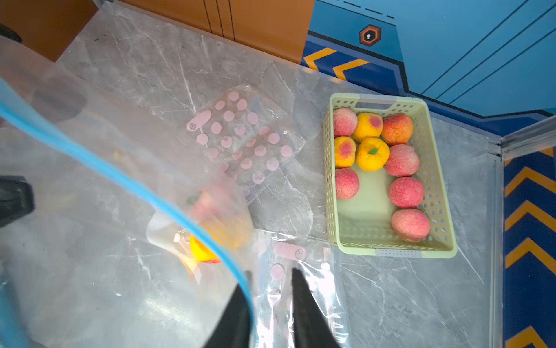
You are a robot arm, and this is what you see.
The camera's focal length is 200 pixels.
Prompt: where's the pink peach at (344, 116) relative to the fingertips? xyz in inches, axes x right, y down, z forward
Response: (6.1, -6.1, 12.5)

